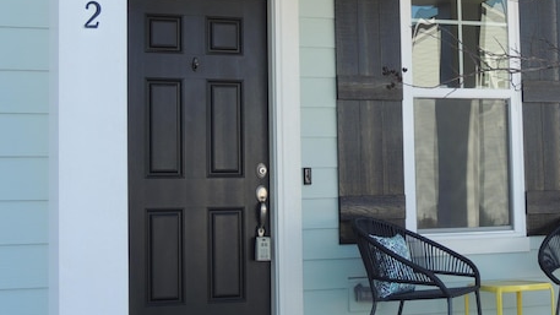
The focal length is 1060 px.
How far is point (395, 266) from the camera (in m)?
5.344
